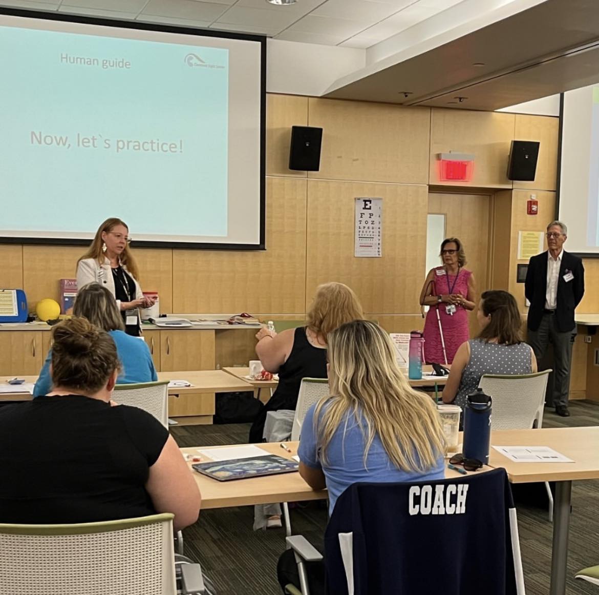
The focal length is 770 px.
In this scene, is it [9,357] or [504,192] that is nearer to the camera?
[9,357]

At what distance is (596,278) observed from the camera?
28.2 feet

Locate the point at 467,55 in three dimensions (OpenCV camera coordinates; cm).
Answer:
(128, -184, 590)

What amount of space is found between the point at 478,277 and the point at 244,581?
18.4 feet

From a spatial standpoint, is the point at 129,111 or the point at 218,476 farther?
the point at 129,111

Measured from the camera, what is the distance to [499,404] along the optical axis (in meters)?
4.04

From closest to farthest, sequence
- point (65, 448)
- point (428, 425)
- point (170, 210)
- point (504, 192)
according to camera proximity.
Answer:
point (65, 448) < point (428, 425) < point (170, 210) < point (504, 192)

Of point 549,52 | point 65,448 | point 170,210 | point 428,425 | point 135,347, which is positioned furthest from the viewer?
point 170,210

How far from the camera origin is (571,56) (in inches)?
231

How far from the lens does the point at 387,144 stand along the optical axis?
7.69m

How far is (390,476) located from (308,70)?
5.88m

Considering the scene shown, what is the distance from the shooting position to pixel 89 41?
21.7 feet

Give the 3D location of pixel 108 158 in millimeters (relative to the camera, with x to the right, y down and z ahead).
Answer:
(-1665, -1208, 6734)

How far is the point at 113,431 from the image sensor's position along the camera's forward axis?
1854 millimetres

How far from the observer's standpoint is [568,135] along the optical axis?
833cm

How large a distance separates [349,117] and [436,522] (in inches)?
240

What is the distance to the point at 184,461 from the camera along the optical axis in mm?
2031

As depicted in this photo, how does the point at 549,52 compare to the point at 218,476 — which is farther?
the point at 549,52

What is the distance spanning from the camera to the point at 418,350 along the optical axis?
15.1 ft

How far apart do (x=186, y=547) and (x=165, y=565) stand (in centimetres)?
238

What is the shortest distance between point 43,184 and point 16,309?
1095mm

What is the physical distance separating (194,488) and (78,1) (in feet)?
17.6

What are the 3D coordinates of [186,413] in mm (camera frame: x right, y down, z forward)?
(-988, 1008, 6738)
